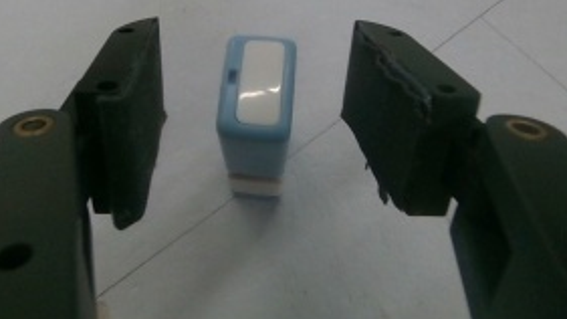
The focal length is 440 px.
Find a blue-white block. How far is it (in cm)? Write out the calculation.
Location: (257, 87)
Edge pixels: (218, 112), (290, 118)
Size in pixels = sqrt((290 - 218)**2 + (118 - 112)**2) = 72 px
True size ~ 1.4 cm
Distance = focal length * true size / size in pixels = 440 * 1.4 / 72 = 8.6 cm
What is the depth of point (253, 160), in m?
0.10
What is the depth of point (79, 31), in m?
0.16
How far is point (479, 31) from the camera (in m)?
0.15
